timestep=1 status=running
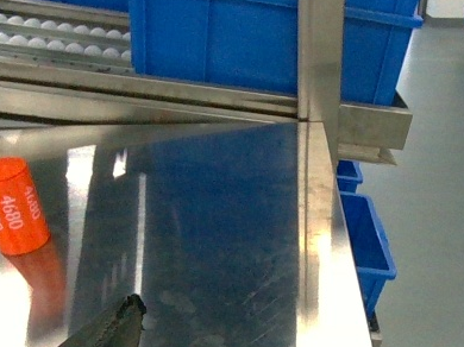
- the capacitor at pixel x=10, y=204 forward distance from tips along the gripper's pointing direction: 29.2 centimeters
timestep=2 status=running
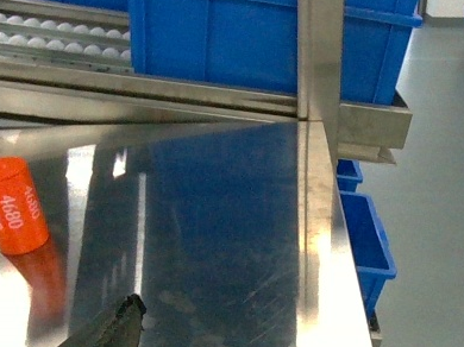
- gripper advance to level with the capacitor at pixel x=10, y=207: 29.2 centimeters
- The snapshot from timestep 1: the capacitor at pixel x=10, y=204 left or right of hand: left
